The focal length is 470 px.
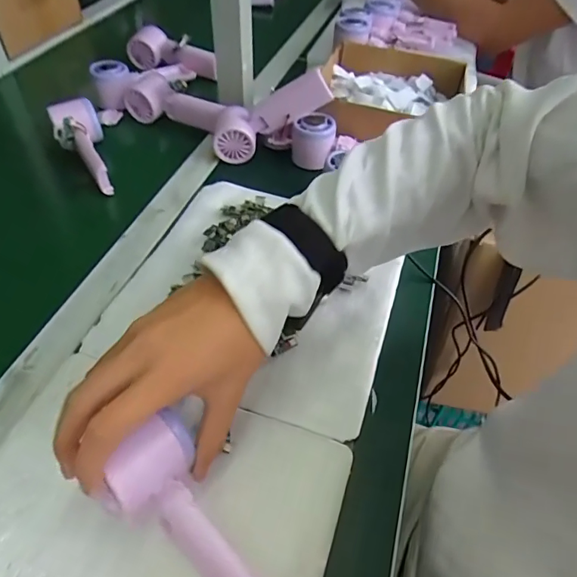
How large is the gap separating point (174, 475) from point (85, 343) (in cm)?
17.5

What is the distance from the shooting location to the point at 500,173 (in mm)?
306

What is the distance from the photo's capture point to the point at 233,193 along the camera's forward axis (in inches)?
21.59

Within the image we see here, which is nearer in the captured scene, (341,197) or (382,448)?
(341,197)

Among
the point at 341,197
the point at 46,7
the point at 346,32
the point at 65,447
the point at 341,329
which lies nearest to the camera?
the point at 65,447

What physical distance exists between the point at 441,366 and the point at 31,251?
710 mm

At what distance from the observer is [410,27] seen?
0.802m

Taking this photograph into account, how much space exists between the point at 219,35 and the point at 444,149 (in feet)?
1.360

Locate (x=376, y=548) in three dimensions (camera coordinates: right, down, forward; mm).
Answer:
(107, 316, 564)

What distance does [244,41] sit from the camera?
1.947 ft

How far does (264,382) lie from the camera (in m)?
0.389

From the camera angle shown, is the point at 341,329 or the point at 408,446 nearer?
the point at 341,329

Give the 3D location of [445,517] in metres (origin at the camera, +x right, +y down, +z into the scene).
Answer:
(0.124, 0.180, 0.366)

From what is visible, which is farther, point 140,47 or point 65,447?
point 140,47

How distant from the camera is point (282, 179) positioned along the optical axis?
24.56 inches

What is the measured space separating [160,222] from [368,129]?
290 mm

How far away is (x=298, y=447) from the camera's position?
0.352 metres

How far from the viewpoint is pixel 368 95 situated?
65.6 cm

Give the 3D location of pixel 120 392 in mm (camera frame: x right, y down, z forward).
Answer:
(-91, 56, 252)

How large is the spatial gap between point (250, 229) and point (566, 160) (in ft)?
0.639

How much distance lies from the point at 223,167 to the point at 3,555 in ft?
1.532

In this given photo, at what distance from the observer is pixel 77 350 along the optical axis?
0.405 meters

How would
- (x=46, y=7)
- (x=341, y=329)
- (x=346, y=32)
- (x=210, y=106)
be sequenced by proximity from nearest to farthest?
(x=341, y=329) → (x=210, y=106) → (x=346, y=32) → (x=46, y=7)
